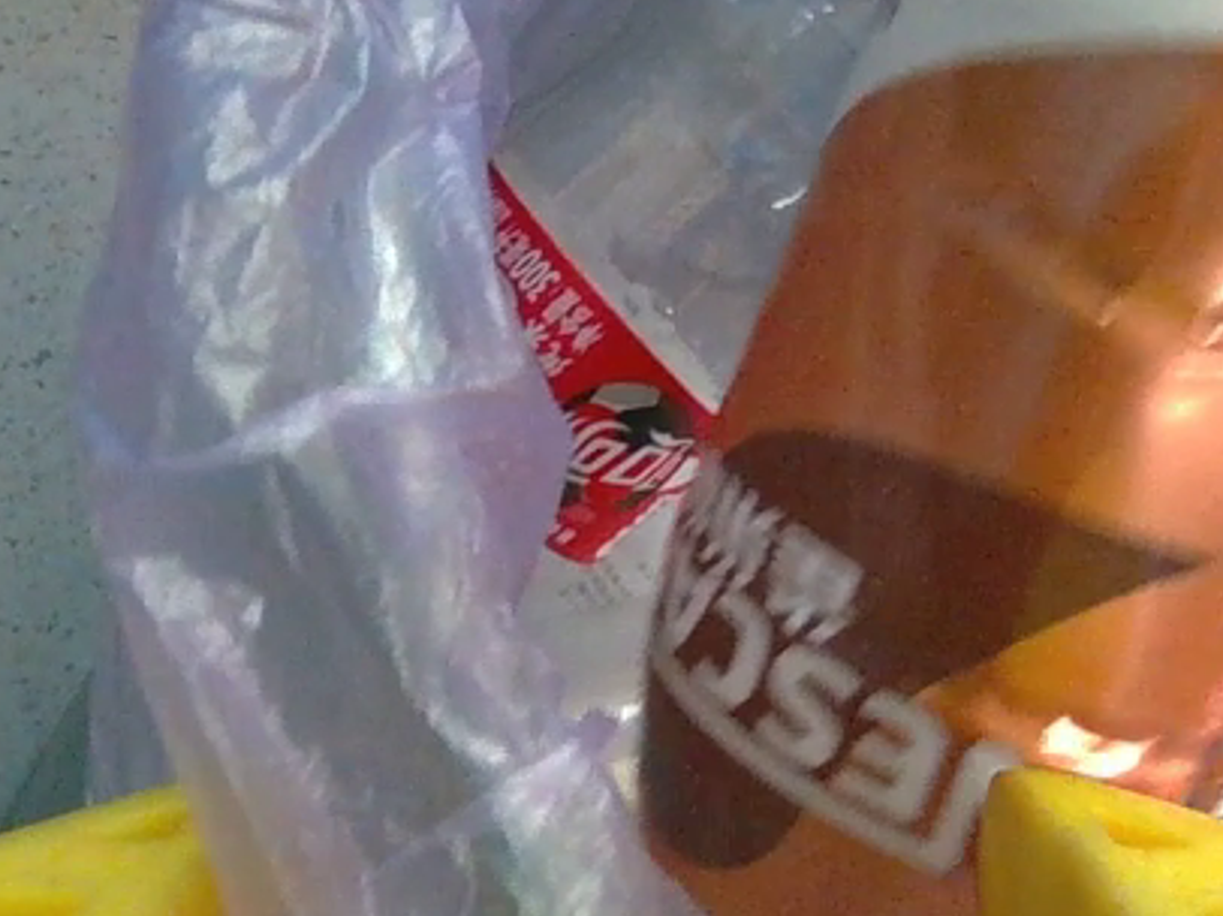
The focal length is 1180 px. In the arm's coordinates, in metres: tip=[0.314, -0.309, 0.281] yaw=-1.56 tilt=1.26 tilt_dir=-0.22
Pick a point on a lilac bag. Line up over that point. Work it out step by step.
Lilac bag: pixel (296, 345)
Where the gripper would land: below the picture
Error right in the picture ~ -0.041 m
Error up in the picture ~ 0.013 m
Picture right, in the arm's axes = (cos(yaw), sin(yaw)) = (cos(-1.56), sin(-1.56)) = (0.011, -1.000)
Picture up, in the arm's axes = (-sin(yaw), cos(yaw)) = (1.000, 0.011)
Move = error right * picture right + error up * picture up = -0.041 * (0.011, -1.000) + 0.013 * (1.000, 0.011) = (0.013, 0.041) m
New position = tip + move = (0.314, -0.309) + (0.013, 0.041) = (0.327, -0.268) m
Distance to move = sqrt(0.013**2 + 0.041**2) = 0.043 m
Lined up before moving (within 0.02 m)? 0.043 >= 0.02, so no
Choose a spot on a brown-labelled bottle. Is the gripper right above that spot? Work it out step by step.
Brown-labelled bottle: pixel (1019, 525)
Where the gripper would land: below the picture
Error right in the picture ~ 0.010 m
Error up in the picture ~ 0.015 m
Picture right, in the arm's axes = (cos(yaw), sin(yaw)) = (cos(-1.56), sin(-1.56)) = (0.011, -1.000)
Picture up, in the arm's axes = (-sin(yaw), cos(yaw)) = (1.000, 0.011)
Move = error right * picture right + error up * picture up = 0.010 * (0.011, -1.000) + 0.015 * (1.000, 0.011) = (0.015, -0.010) m
New position = tip + move = (0.314, -0.309) + (0.015, -0.010) = (0.329, -0.319) m
Distance to move = sqrt(0.015**2 + (-0.010)**2) = 0.018 m
Lined up (within 0.02 m)? 0.018 < 0.02, so yes
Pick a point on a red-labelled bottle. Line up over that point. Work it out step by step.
Red-labelled bottle: pixel (603, 450)
Where the gripper would land: below the picture
Error right in the picture ~ 0.019 m
Error up in the picture ~ 0.072 m
Picture right, in the arm's axes = (cos(yaw), sin(yaw)) = (cos(-1.56), sin(-1.56)) = (0.011, -1.000)
Picture up, in the arm's axes = (-sin(yaw), cos(yaw)) = (1.000, 0.011)
Move = error right * picture right + error up * picture up = 0.019 * (0.011, -1.000) + 0.072 * (1.000, 0.011) = (0.072, -0.018) m
New position = tip + move = (0.314, -0.309) + (0.072, -0.018) = (0.386, -0.327) m
Distance to move = sqrt(0.072**2 + (-0.018)**2) = 0.074 m
Lined up before moving (within 0.02 m)? 0.074 >= 0.02, so no
